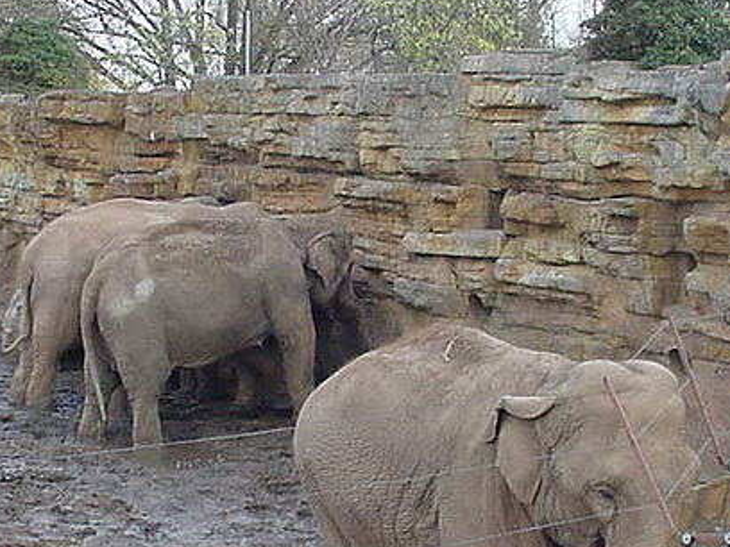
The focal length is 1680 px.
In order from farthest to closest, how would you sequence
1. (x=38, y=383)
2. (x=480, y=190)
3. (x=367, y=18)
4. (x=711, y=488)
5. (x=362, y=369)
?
(x=367, y=18), (x=38, y=383), (x=480, y=190), (x=362, y=369), (x=711, y=488)

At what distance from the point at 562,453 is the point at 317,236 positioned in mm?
8308

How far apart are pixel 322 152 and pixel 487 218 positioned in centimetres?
265

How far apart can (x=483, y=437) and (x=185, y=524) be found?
4744 millimetres

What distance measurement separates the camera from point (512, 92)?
44.3 feet

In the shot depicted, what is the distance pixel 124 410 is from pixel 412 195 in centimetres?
402

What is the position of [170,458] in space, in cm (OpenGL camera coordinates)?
(-172, -164, -1486)

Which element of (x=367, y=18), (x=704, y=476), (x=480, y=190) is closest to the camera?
(x=704, y=476)

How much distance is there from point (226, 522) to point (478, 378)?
417 centimetres

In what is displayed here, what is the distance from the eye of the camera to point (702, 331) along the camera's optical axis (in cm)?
1151

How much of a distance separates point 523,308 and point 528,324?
0.47 ft

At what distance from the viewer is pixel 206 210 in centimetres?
1630

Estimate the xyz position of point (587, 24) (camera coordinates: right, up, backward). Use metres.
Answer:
(2.01, 2.25, -15.34)

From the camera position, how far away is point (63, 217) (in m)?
17.7

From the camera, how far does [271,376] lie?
1747 centimetres

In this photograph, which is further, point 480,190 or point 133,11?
point 133,11

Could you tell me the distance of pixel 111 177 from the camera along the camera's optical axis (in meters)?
20.5

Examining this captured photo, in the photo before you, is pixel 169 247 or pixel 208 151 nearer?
pixel 169 247

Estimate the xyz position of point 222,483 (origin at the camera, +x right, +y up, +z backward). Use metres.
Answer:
(-1.17, -1.73, -13.79)

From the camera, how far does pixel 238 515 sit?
12.6 meters

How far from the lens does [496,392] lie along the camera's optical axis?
8.57 m

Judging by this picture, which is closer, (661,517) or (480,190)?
(661,517)

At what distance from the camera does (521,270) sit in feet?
44.2
